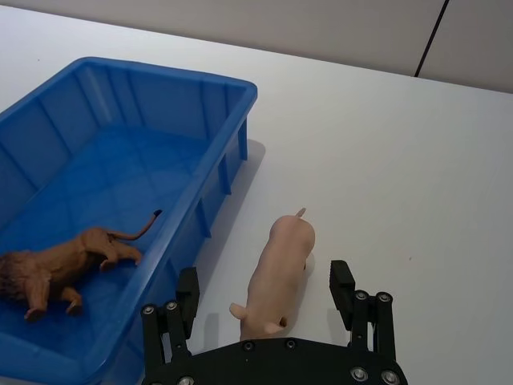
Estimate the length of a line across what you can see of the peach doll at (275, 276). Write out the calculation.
Real span: about 3.1 cm
Endpoints: (256, 266), (300, 289)
Apparent span = sqrt((300 - 256)^2 + (289 - 266)^2) = 50 px
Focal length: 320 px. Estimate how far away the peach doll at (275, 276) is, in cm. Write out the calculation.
Distance from the camera = focal length * real span / apparent span = 320 * 3.1 / 50 = 19.8 cm
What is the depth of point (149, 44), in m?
0.467
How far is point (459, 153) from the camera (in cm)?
31.5
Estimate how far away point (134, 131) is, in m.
0.327
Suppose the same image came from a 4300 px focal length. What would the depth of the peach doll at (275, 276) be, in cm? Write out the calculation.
Distance from the camera = focal length * real span / apparent span = 4300 * 3.1 / 50 = 266.6 cm
